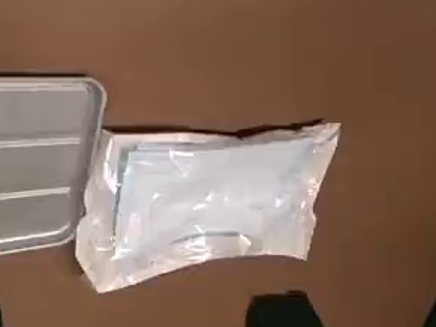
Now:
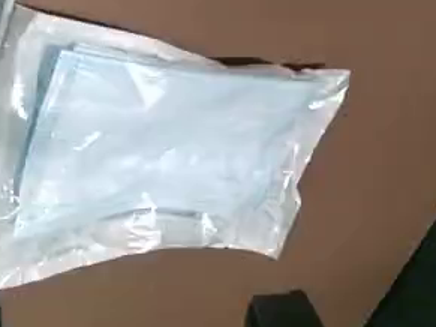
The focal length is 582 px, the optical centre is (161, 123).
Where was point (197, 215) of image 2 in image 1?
[237, 234]
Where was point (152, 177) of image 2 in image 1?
[199, 215]
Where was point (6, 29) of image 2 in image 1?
[98, 142]
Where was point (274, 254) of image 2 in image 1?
[303, 256]
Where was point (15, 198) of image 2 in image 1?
[113, 237]
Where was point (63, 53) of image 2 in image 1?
[130, 153]
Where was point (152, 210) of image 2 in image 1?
[202, 235]
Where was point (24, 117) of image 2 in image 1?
[113, 190]
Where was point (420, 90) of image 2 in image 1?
[422, 119]
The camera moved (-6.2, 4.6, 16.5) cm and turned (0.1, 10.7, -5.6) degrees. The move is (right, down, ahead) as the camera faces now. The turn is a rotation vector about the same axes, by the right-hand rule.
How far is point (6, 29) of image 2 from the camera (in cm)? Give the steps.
In image 1: (98, 142)
Lens distortion: small
Corrected for the turn = (98, 142) rotated by (-0.1, -10.7, 5.6) degrees = (-17, 132)
Shift in y = 132 - 29 = 103 px
Pixels from centre = 132 - 123 = 9 px
Depth = (focal length * move down - pixels from centre * move ahead) / shift = (582 * 4.6 - 9 * 16.5) / 103 = (2677.2 - 148.5) / 103 = 2528.7 / 103 = 24.6 cm
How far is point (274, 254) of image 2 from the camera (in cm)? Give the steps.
In image 1: (303, 256)
Lens distortion: small
Corrected for the turn = (303, 256) rotated by (-0.1, -10.7, 5.6) degrees = (179, 261)
Shift in x = 179 - 274 = -95 px
Pixels from centre = 179 - 161 = 18 px
Depth = (focal length * move right - pixels from centre * move ahead) / shift = (582 * (-6.2) - 18 * 16.5) / (-95) = (-3608.4 - 297) / (-95) = -3905.4 / (-95) = 41.1 cm
